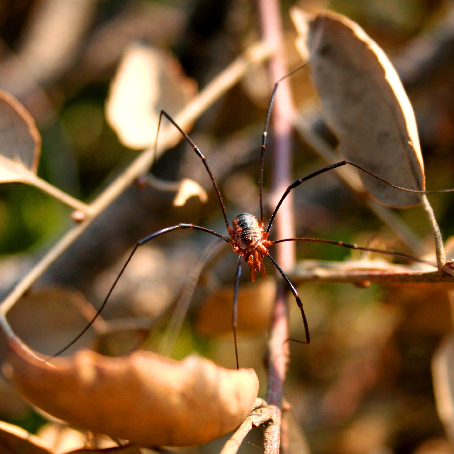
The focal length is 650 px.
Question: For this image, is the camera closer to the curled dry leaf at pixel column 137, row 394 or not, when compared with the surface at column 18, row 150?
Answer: yes

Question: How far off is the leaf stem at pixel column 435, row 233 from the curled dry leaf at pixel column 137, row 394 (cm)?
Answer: 3.3 centimetres

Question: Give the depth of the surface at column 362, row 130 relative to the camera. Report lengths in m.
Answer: 0.076 metres

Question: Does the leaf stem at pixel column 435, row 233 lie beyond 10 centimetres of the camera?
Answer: no

